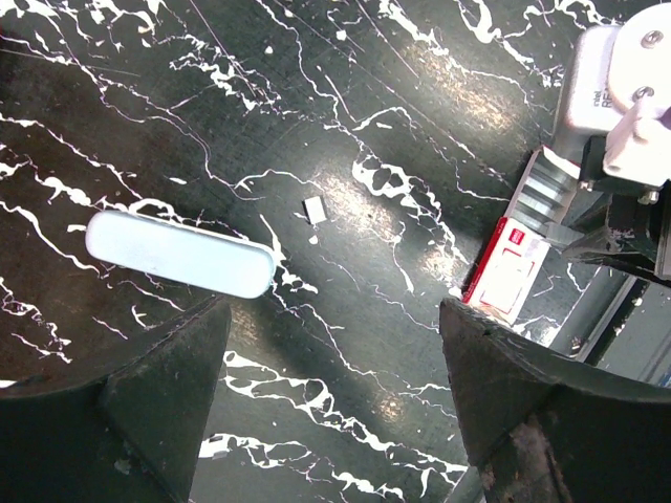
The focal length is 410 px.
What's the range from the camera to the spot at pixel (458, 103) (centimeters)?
About 28.4 cm.

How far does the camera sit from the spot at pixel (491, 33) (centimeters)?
Close to 28.3 cm.

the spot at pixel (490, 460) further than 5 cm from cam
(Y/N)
Y

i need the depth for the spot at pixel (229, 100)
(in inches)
Approximately 10.3 in.

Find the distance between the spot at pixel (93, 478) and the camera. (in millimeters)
69 mm from the camera.

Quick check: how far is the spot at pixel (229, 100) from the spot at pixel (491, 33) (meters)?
Best guess: 0.187 m.

